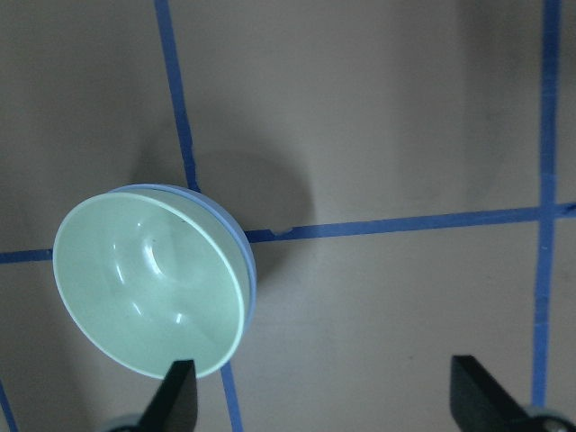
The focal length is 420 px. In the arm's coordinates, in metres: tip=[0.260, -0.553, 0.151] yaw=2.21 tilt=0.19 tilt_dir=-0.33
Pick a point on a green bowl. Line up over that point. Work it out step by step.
Green bowl: pixel (150, 274)
Where the gripper would land: (339, 252)
Gap right in the picture ≈ -0.139 m
Gap up in the picture ≈ -0.015 m
Picture right, in the arm's axes = (cos(yaw), sin(yaw)) = (cos(2.21), sin(2.21)) = (-0.597, 0.803)
Picture up, in the arm's axes = (-sin(yaw), cos(yaw)) = (-0.803, -0.597)
Move = gap right × picture right + gap up × picture up = -0.139 × (-0.597, 0.803) + (-0.015) × (-0.803, -0.597) = (0.095, -0.103) m
Goal = tip + move = (0.260, -0.553) + (0.095, -0.103) = (0.355, -0.656) m
Length of the move = √(0.095² + (-0.103)²) = 0.140 m
Lined up before moving (within 0.02 m)? 0.140 ≥ 0.02, so no
